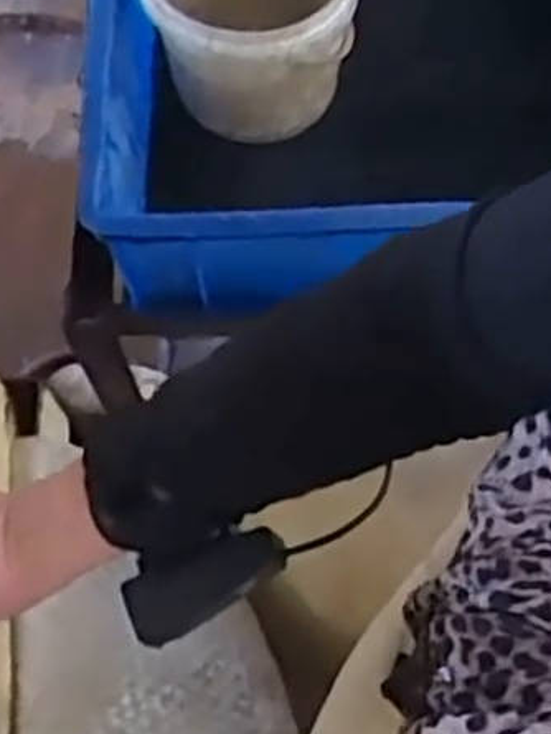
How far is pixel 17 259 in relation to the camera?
166.4cm

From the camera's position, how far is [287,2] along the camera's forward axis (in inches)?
35.91

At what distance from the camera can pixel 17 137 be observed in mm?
1638

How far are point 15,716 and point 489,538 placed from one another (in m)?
0.36

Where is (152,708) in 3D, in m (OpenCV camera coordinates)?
(-0.073, 0.205, 0.659)

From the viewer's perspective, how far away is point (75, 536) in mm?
502

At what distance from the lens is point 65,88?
1.60 metres

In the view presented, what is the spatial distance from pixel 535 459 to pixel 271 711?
402 mm

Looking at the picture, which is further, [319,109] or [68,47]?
[68,47]

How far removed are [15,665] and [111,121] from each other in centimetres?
36.5

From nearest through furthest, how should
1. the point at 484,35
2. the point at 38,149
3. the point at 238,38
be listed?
1. the point at 238,38
2. the point at 484,35
3. the point at 38,149

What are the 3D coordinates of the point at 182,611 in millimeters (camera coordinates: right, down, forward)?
(-40, 105, 473)

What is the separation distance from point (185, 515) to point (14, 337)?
1.29 metres

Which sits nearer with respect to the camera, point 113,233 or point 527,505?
point 527,505

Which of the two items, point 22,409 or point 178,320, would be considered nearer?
point 22,409

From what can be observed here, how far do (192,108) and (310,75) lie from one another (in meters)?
0.12

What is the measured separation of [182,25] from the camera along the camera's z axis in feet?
2.47

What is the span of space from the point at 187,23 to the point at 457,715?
1.829 ft

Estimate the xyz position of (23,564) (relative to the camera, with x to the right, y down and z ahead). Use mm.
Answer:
(-115, 90, 503)

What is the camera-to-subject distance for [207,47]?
75.5cm

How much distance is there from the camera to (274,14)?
921 mm

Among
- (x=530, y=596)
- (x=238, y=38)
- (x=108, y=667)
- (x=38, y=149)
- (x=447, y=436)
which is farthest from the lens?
(x=38, y=149)

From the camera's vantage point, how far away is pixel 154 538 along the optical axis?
468 millimetres
